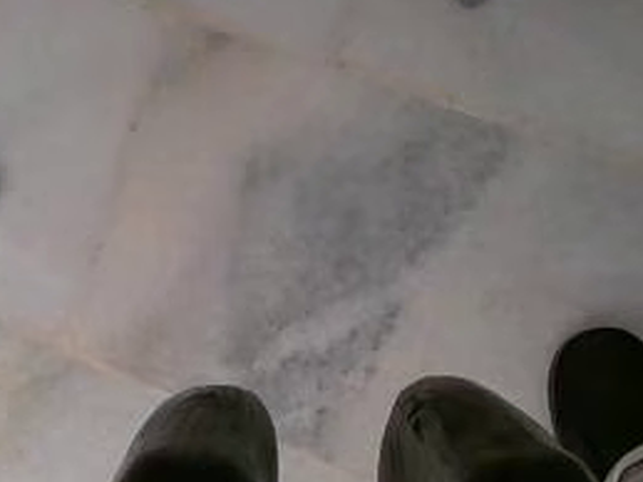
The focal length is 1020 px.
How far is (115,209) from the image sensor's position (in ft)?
2.41

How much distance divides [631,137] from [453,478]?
63.7cm

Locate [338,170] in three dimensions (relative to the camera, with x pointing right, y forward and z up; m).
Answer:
(0.011, 0.708, 0.047)

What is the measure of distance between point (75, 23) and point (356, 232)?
27.1 cm

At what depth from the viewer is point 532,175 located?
68.4cm

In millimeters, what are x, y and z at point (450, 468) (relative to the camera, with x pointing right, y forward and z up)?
(10, 77, -17)

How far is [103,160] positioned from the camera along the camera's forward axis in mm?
745

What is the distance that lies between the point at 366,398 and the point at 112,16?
0.34 m

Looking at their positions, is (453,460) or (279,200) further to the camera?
(279,200)

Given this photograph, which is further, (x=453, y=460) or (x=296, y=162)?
(x=296, y=162)

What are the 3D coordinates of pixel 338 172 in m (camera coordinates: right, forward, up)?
(0.011, 0.708, 0.046)

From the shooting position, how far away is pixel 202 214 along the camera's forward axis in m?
0.72

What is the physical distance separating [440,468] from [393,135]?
2.078 feet

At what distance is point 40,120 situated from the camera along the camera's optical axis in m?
0.76

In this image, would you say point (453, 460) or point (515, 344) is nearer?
point (453, 460)

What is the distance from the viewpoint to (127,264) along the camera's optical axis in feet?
2.38

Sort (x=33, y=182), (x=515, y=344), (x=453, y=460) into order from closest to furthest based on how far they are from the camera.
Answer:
(x=453, y=460)
(x=515, y=344)
(x=33, y=182)

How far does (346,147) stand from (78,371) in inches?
9.78

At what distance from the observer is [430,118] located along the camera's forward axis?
0.70 metres

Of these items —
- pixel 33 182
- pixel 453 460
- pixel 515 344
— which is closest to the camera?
pixel 453 460

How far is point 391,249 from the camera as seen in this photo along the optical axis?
0.69m

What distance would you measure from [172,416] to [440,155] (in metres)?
0.61

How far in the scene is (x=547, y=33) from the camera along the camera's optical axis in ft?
2.29
